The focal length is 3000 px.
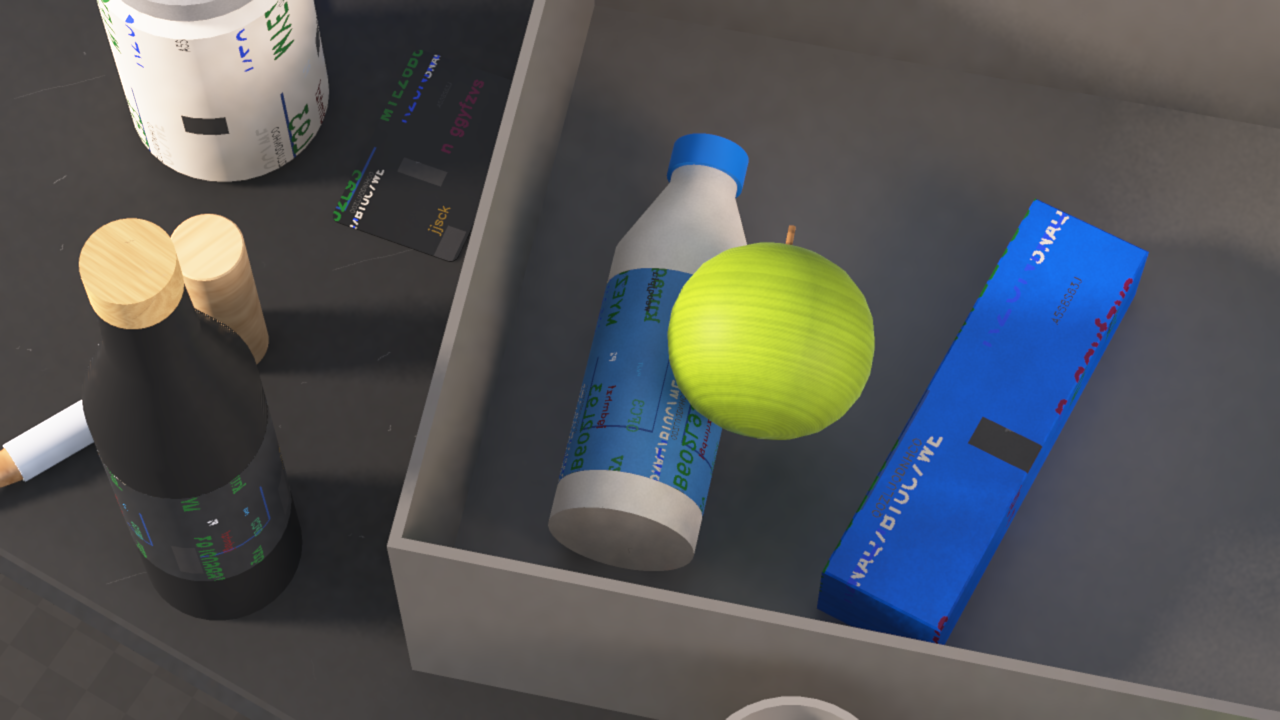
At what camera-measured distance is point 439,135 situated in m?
1.209

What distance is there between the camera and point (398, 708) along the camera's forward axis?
43.46 inches

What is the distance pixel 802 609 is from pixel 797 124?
8.24 inches

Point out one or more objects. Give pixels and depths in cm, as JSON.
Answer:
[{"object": "bottle", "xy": [631, 384], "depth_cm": 109.8}, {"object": "cylinder", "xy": [221, 277], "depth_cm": 109.4}]

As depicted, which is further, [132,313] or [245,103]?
[245,103]

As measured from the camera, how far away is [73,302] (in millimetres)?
1178

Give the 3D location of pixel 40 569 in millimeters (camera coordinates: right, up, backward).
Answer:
(-226, -79, -1128)

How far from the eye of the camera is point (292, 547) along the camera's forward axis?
1111 millimetres

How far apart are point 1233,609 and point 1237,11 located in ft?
0.745

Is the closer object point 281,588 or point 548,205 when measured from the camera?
point 281,588

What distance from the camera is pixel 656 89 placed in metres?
1.216

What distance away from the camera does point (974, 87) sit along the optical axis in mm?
1216

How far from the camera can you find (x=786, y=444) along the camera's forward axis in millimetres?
1147

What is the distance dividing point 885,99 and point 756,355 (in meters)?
0.208

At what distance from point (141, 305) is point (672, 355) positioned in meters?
0.223

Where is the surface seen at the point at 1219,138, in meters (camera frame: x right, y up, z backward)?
(0.233, 0.089, -1.206)

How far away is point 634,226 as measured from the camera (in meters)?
1.142
